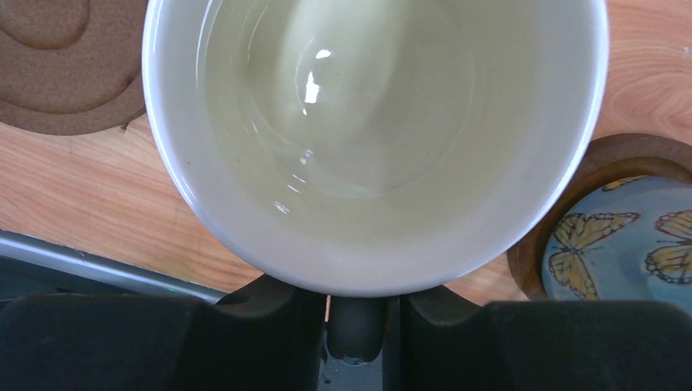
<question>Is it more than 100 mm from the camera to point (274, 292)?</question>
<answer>Nope</answer>
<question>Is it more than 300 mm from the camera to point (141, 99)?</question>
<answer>Nope</answer>
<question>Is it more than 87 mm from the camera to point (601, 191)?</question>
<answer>Yep</answer>
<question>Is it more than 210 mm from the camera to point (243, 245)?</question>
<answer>Nope</answer>
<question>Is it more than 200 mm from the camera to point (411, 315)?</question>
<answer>Nope</answer>
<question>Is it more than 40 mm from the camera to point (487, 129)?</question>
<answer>Yep</answer>
